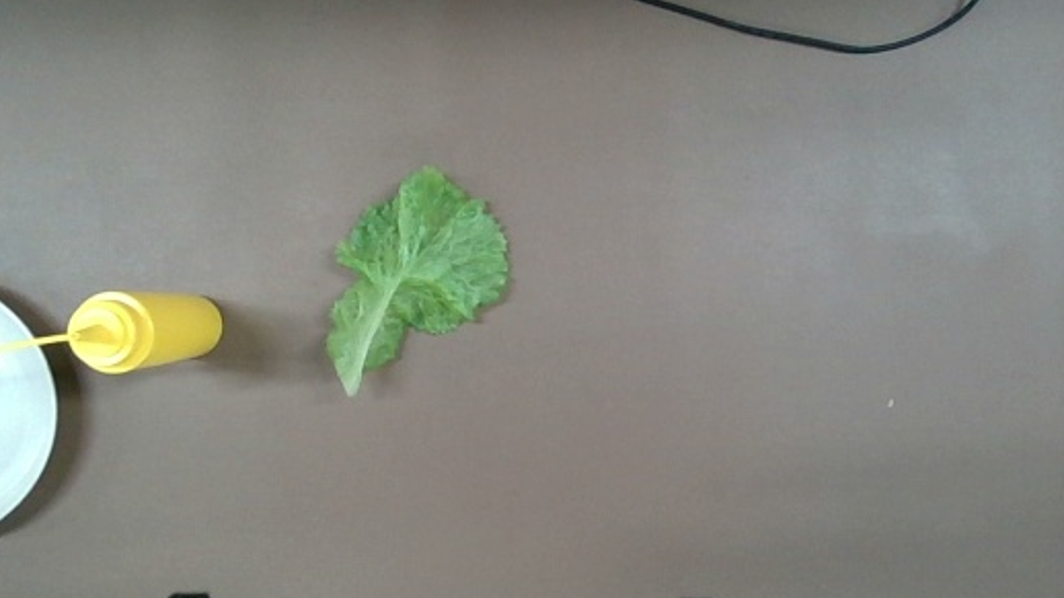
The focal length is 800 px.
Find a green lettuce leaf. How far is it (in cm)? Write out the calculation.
Position in the image: (428, 251)
Opposite edges: (331, 317), (491, 216)
Span in the image = sqrt((491 - 331)^2 + (317 - 216)^2) = 189 px
True span ≈ 14.1 cm
Depth = focal length * true span / span in the image = 800 * 14.1 / 189 = 59.7 cm
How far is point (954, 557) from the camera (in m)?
0.622
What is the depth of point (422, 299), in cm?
59.3
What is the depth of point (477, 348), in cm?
60.9
